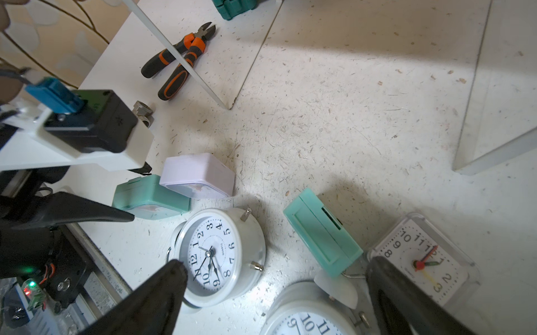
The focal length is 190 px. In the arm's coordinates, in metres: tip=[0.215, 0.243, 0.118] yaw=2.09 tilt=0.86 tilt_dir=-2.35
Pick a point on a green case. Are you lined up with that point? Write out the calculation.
Green case: at (142, 198)
Going straight down, the gripper lands at: (305, 254)
Gap right in the image ≈ -0.165 m
Gap up in the image ≈ 0.052 m
Image right, in the arm's axes = (cos(yaw), sin(yaw)) = (cos(2.09), sin(2.09)) = (-0.496, 0.868)
Image up, in the arm's axes = (-sin(yaw), cos(yaw)) = (-0.868, -0.496)
Move = gap right · image right + gap up · image up = -0.165 · (-0.496, 0.868) + 0.052 · (-0.868, -0.496) = (0.037, -0.169) m
Target = tip + move = (0.215, 0.243) + (0.037, -0.169) = (0.252, 0.074) m
Length of the move = √(0.037² + (-0.169)²) = 0.173 m
Lined up (within 0.02 m)? 0.173 ≥ 0.02, so no
